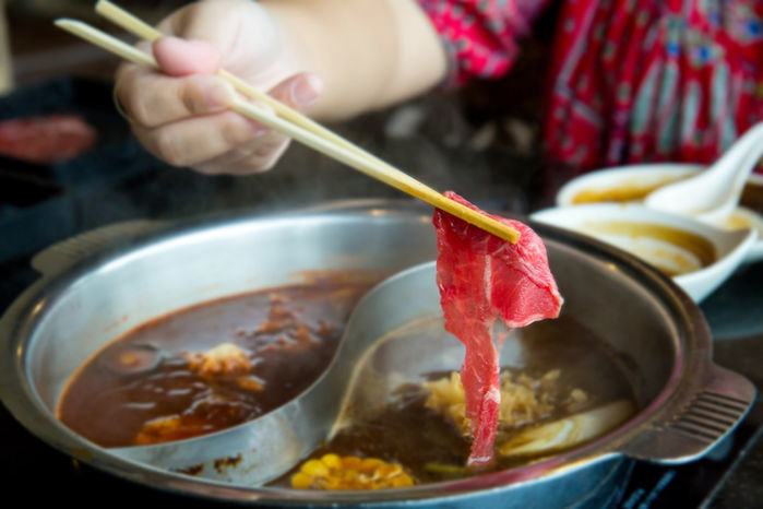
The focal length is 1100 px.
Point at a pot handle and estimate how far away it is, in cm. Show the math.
Location: (90, 245)
Edge pixels: (32, 265), (162, 221)
Apparent size = sqrt((162 - 32)**2 + (265 - 221)**2) = 137 px
True size ~ 7.6 cm
Depth = focal length * true size / apparent size = 1100 * 7.6 / 137 = 61.0 cm
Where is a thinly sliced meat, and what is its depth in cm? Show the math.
Location: (486, 300)
Edge pixels: (484, 464), (490, 215)
Apparent size = sqrt((490 - 484)**2 + (464 - 215)**2) = 249 px
True size ~ 10.8 cm
Depth = focal length * true size / apparent size = 1100 * 10.8 / 249 = 47.7 cm
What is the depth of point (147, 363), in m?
0.581
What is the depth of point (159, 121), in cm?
57.2
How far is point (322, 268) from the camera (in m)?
0.665
